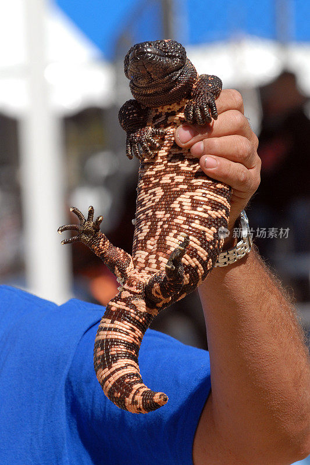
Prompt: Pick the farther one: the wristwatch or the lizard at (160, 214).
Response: wristwatch

